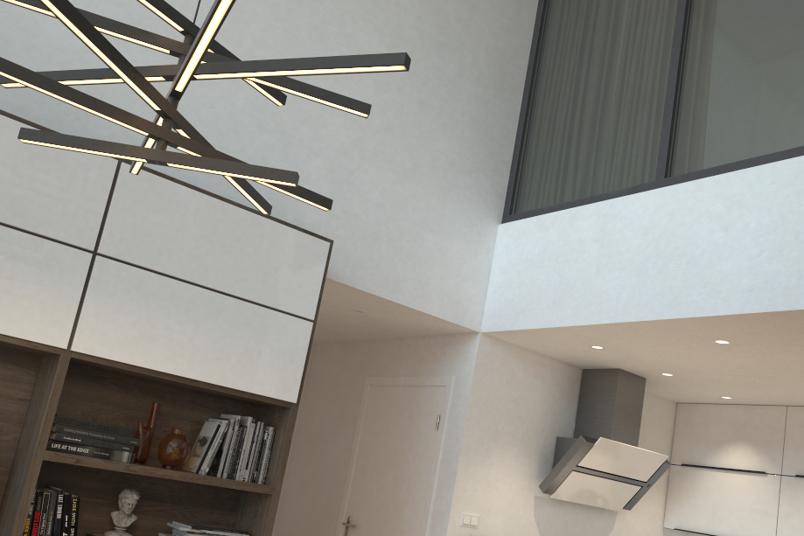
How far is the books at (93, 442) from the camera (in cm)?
314.3
